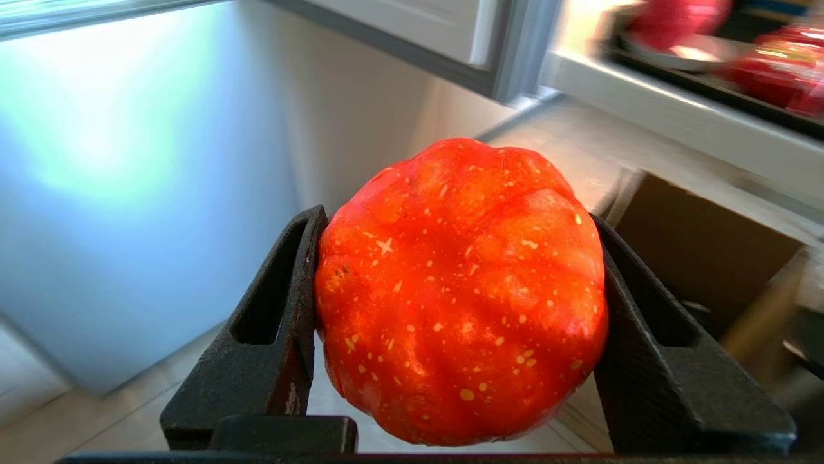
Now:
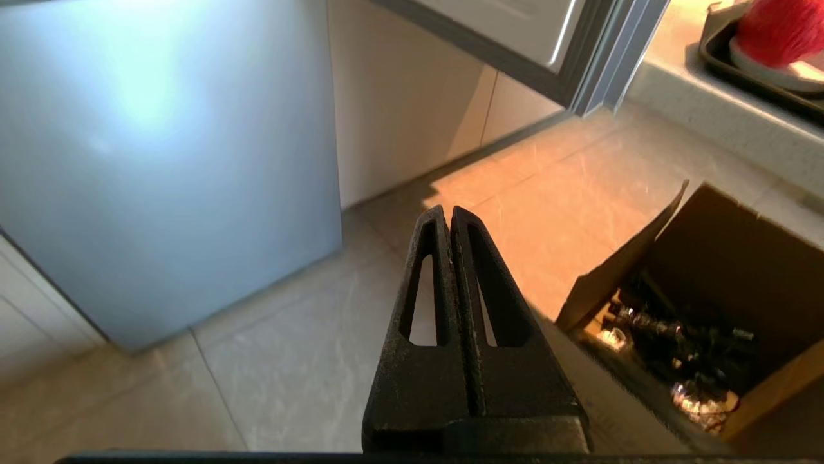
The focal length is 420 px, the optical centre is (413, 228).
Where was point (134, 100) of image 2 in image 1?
[88, 133]
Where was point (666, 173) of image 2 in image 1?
[613, 168]
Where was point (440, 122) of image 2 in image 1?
[394, 137]
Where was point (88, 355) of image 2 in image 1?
[55, 403]
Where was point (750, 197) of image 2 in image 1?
[691, 183]
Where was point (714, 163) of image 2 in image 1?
[654, 155]
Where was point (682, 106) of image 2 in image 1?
[592, 89]
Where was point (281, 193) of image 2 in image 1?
[244, 216]
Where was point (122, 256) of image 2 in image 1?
[85, 291]
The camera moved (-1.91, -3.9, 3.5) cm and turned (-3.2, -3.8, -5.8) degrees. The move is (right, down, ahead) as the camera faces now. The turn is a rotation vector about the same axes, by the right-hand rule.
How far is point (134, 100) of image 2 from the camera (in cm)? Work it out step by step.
Same point in image 1: (88, 133)
Lens distortion: small
Without the rotation = (88, 133) rotated by (3.2, 3.8, 5.8) degrees = (138, 83)
Shift in y = 83 - 100 = -17 px
Pixels from centre = 83 - 228 = -145 px
Depth = (focal length * move down - pixels from centre * move ahead) / shift = (420 * (-3.9) - (-145) * 3.5) / (-17) = (-1638 - (-507.5)) / (-17) = -1130.5 / (-17) = 66.5 cm
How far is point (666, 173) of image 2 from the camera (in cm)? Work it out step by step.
Same point in image 1: (613, 168)
Lens distortion: small
Without the rotation = (613, 168) rotated by (3.2, 3.8, 5.8) degrees = (657, 164)
Shift in x = 657 - 666 = -9 px, too small to triangulate
Estimated depth ~ 166.4 cm
